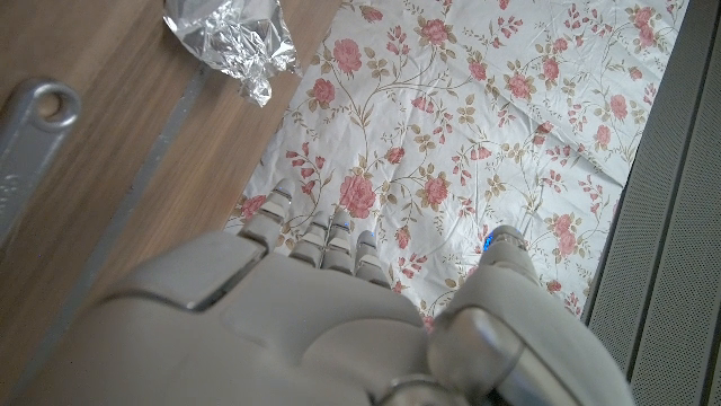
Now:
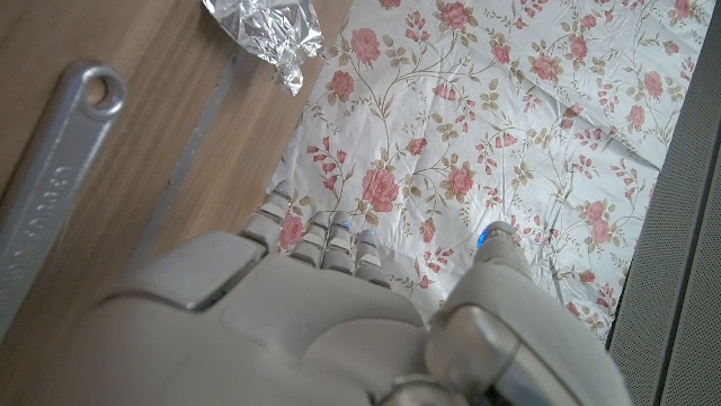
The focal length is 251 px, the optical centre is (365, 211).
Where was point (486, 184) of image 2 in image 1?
[460, 194]
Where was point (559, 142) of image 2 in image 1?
[531, 157]
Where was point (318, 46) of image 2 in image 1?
[290, 60]
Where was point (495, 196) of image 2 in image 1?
[468, 206]
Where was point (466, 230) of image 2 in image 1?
[440, 238]
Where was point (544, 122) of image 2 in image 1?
[517, 137]
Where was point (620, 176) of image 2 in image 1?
[586, 191]
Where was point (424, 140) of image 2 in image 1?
[402, 149]
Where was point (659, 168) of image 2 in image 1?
[622, 185]
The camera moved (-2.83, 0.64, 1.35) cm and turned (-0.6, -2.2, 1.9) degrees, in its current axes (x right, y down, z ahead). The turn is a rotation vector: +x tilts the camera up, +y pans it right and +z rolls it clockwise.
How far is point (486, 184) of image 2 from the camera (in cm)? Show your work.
Match in image 1: (460, 194)
Lens distortion: small
Corrected for the turn = (460, 194) rotated by (0.6, 2.2, -1.9) degrees = (471, 188)
Shift in x = 471 - 486 = -15 px
Pixels from centre = 471 - 365 = 106 px
Depth = (focal length * move right - pixels from centre * move ahead) / shift = (251 * (-2.83) - 106 * 1.35) / (-15) = (-710.33 - 143.1) / (-15) = -853.43 / (-15) = 56.9 cm
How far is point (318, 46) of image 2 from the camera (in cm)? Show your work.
Match in image 1: (290, 60)
Lens distortion: small, but non-square pixels can throw off triangulation
Estimated depth: about 26.0 cm
